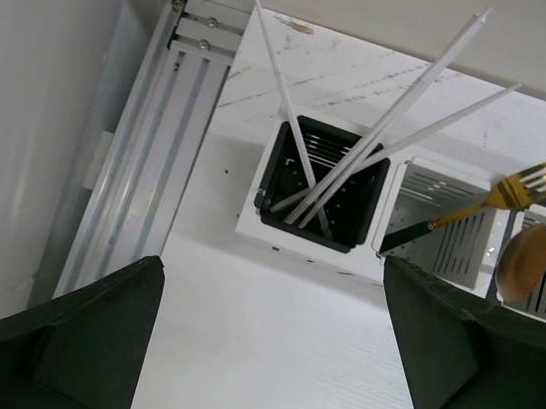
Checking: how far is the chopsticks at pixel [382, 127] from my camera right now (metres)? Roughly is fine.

0.27 m

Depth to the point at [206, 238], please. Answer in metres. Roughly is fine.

0.41 m

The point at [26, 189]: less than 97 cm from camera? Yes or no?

yes

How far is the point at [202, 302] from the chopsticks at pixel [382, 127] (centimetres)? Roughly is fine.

25 cm

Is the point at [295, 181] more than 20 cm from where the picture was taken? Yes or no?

yes

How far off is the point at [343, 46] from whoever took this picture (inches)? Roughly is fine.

17 in

